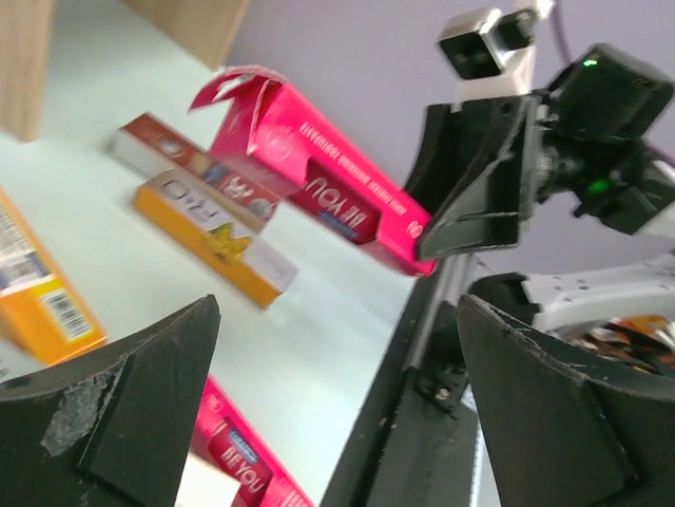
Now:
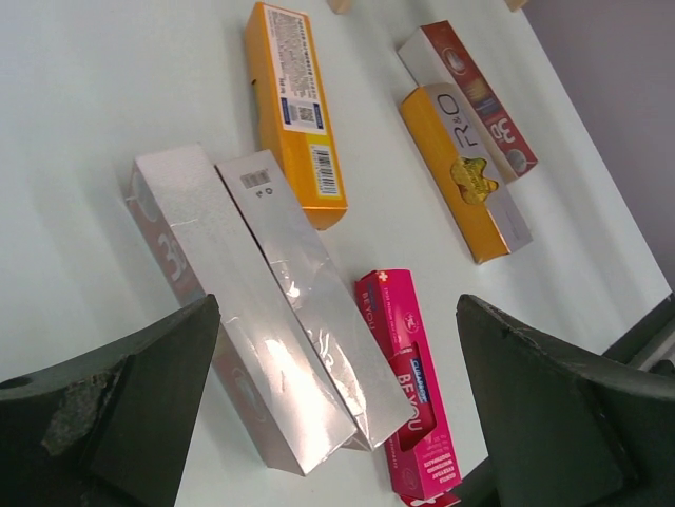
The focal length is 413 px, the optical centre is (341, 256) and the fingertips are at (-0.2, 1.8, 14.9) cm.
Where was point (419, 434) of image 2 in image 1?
[262, 491]
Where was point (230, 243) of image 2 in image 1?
out of view
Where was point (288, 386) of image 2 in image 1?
out of view
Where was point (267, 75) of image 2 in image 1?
out of view
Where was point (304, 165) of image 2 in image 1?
[40, 320]
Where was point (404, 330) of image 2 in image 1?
[211, 412]
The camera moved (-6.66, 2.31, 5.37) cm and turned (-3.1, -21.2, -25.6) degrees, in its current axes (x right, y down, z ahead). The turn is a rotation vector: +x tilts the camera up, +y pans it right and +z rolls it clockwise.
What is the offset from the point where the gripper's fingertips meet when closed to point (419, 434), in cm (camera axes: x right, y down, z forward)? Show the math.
Match in image 1: (262, 491)
Lens distortion: small
Corrected for the turn = (262, 491) rotated by (3.1, 21.2, 25.6) degrees = (328, 433)
Shift in x = 328 - 419 = -91 px
Pixels from centre = 328 - 341 = -13 px
Depth = (focal length · move right - pixels from centre · move ahead) / shift = (413 · (-6.66) - (-13) · 5.37) / (-91) = (-2750.58 - (-69.81)) / (-91) = -2680.77 / (-91) = 29.5 cm
Right of the camera = (x - centre x) · depth / focal length = (419 - 341) · 29.5 / 413 = 5.6 cm
Down from the camera = (y - centre y) · depth / focal length = (434 - 256) · 29.5 / 413 = 12.7 cm
Offset = (right, down, depth) - fingertips = (5.6, 12.7, 29.5) - (-0.2, 1.8, 14.9) = (5.8, 10.9, 14.6) cm
Between the fingers? no
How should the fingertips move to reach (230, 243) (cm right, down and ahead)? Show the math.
Match in image 1: out of view, so can't triangulate
Depth by eye ≈ 23.3 cm
Right of the camera = (x - centre x) · depth / focal length = (230 - 341) · 23.3 / 413 = -6.3 cm
Down from the camera = (y - centre y) · depth / focal length = (243 - 256) · 23.3 / 413 = -0.7 cm
Offset = (right, down, depth) - fingertips = (-6.3, -0.7, 23.3) - (-0.2, 1.8, 14.9) = (-6.1, -2.5, 8.4) cm
Between the fingers? no
